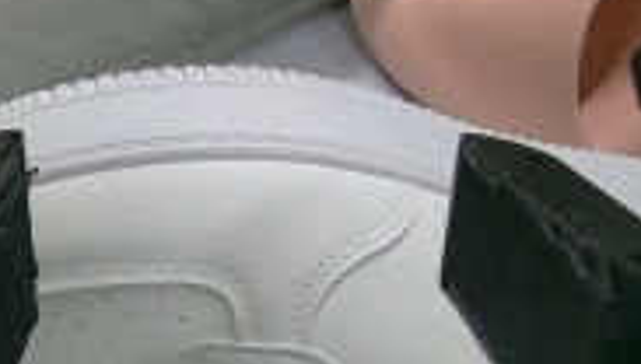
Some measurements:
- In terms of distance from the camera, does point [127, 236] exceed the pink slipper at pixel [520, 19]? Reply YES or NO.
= NO
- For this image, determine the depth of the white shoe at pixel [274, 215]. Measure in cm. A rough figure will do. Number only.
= 17
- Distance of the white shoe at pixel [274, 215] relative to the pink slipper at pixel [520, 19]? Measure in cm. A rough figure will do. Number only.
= 21
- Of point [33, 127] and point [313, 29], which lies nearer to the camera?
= point [33, 127]
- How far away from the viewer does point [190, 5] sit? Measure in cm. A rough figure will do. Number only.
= 39
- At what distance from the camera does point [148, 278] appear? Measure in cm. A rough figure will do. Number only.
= 17
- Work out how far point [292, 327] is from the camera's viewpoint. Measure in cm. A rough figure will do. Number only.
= 17
